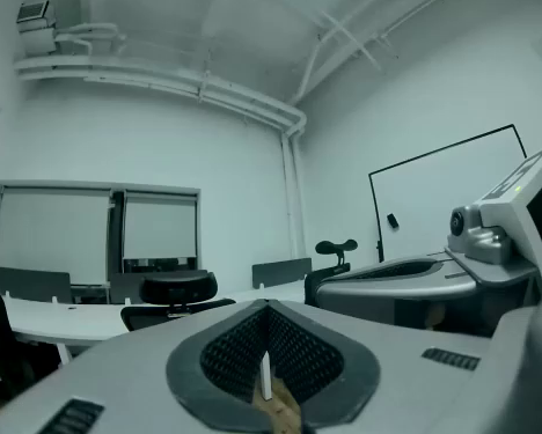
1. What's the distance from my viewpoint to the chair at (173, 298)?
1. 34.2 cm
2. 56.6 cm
2
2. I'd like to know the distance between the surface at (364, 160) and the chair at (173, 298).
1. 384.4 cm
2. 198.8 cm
2
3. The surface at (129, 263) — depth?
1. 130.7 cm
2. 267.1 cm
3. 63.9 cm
1
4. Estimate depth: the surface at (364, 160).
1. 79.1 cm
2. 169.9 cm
2
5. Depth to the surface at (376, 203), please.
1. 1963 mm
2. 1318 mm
2
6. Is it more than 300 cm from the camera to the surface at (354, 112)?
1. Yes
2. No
2
